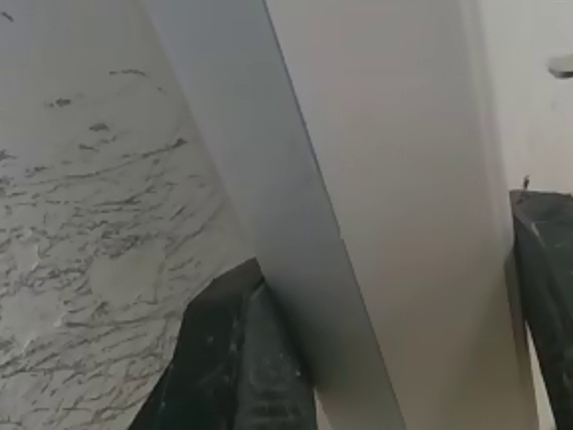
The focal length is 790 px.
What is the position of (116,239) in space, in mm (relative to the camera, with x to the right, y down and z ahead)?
(-27, 4, 129)

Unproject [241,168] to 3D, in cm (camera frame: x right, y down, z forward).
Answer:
(-0.4, -0.5, 8.0)

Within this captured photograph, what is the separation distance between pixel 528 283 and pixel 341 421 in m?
0.032

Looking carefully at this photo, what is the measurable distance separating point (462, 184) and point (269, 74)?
0.022 m

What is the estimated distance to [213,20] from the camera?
0.240 feet

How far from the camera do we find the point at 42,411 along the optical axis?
0.125 meters

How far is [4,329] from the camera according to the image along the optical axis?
0.384 ft

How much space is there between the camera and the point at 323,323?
0.089m

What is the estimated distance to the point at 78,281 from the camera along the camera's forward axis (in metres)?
0.125

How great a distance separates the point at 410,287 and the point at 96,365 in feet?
0.215

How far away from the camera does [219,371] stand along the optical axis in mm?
74

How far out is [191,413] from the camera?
0.072 meters

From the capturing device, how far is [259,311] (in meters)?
0.086

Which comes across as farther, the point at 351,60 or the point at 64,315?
the point at 64,315

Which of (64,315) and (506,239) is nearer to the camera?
(506,239)

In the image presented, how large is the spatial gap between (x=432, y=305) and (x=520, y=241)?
12 millimetres

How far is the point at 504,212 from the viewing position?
8.1 cm

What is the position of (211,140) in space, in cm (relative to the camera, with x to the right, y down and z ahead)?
(-0.7, -0.7, 7.9)

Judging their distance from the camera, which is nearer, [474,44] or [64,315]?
[474,44]

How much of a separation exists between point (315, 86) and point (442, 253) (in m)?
0.023
